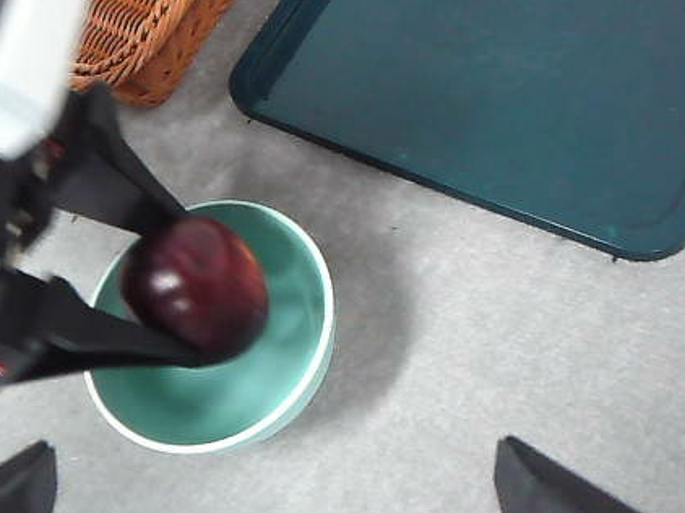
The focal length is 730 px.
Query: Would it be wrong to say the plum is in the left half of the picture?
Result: no
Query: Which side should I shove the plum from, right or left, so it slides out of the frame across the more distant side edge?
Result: left
